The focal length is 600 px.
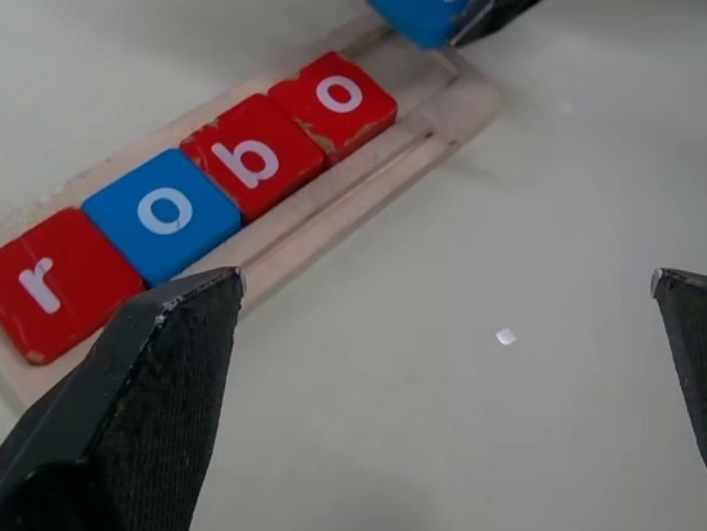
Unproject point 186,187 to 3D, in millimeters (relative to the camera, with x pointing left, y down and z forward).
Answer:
(47, -22, 172)

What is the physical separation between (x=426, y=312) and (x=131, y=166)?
0.097 metres

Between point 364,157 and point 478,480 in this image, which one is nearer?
point 478,480

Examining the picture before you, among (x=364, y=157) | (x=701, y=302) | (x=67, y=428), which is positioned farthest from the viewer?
(x=364, y=157)

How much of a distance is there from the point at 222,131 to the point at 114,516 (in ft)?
0.443

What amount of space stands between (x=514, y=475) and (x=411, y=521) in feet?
0.097

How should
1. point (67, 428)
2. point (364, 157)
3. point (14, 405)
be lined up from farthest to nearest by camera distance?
1. point (364, 157)
2. point (14, 405)
3. point (67, 428)

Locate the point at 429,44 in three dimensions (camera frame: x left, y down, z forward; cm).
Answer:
(-2.4, -7.1, 18.9)

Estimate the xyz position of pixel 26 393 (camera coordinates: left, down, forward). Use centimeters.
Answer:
(7.9, 3.1, 15.0)

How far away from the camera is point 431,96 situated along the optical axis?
0.204 m

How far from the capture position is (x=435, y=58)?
21.2 centimetres

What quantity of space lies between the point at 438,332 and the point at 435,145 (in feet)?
0.212

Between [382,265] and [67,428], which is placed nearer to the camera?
[67,428]

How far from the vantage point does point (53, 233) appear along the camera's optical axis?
16.2cm

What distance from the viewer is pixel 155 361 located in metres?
0.071

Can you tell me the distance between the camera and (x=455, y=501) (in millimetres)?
150

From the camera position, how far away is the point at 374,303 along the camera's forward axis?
0.561ft

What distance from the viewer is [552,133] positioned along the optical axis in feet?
0.680

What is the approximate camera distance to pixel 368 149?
191 mm

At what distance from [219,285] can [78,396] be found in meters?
0.033

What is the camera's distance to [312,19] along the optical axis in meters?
0.217

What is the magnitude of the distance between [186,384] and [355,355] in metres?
0.088

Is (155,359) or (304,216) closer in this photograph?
(155,359)
